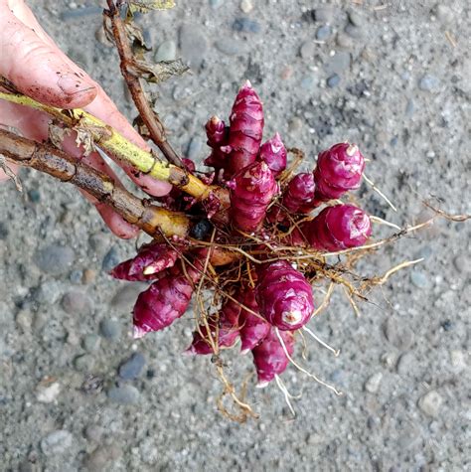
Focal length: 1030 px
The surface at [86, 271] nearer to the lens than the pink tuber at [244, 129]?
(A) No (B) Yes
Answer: A
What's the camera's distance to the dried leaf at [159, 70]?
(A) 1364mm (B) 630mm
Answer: B
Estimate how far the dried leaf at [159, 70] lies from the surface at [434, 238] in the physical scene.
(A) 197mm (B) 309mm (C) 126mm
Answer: B
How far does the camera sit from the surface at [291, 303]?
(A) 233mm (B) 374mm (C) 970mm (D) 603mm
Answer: D
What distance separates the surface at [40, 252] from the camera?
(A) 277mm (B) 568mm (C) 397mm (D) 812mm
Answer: D
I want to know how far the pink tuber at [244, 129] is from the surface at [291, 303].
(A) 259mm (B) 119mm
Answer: B
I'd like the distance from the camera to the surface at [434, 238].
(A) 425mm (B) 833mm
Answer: B
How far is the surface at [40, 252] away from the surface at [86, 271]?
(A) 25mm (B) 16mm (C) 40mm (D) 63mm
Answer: C
